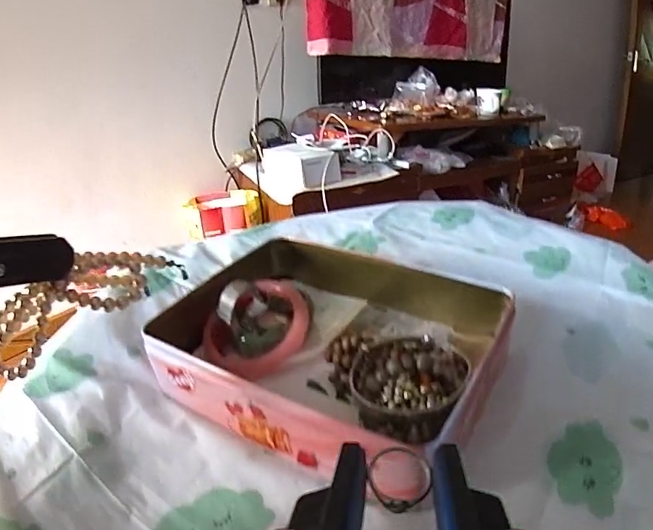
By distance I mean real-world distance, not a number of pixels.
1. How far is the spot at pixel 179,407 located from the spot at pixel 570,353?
26.5 centimetres
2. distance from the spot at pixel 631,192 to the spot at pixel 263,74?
256.6 centimetres
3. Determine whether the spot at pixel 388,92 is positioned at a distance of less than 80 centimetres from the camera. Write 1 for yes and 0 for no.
0
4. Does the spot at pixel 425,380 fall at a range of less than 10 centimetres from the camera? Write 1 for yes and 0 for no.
0
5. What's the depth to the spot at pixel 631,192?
255.4 centimetres
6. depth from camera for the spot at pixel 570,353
27.0 centimetres
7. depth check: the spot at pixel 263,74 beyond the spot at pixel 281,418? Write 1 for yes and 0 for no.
1
